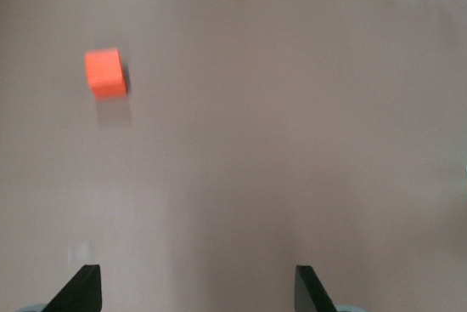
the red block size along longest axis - 7.2 cm.
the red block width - 5.1 cm.
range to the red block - 48.2 cm.
